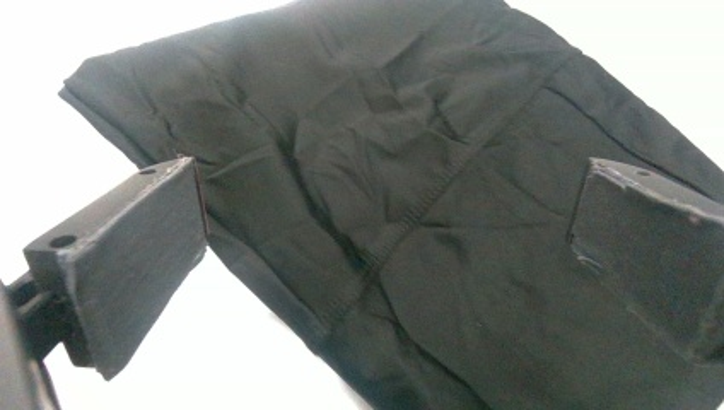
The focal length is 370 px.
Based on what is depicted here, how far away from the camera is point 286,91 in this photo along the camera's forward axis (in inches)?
6.96

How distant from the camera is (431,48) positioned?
20.0cm

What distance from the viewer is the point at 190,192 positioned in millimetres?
81

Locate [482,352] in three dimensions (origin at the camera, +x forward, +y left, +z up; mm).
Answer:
(133, -43, -53)

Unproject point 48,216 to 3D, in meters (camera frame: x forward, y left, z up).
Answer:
(0.152, 0.130, -0.004)

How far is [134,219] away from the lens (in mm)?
64

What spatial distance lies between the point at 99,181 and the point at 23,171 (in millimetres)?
33

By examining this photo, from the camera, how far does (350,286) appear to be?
0.131 meters

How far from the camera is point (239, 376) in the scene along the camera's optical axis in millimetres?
133

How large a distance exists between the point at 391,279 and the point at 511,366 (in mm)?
52

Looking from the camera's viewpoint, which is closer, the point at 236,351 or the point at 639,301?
the point at 639,301

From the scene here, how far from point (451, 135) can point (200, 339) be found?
13.6 centimetres

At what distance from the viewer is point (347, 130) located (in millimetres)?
171

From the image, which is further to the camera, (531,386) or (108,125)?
(108,125)

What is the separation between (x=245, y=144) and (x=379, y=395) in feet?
0.356

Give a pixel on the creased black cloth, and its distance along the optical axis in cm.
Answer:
[410, 197], 15.9 cm

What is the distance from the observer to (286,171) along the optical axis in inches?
5.87

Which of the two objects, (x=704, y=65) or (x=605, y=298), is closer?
(x=605, y=298)
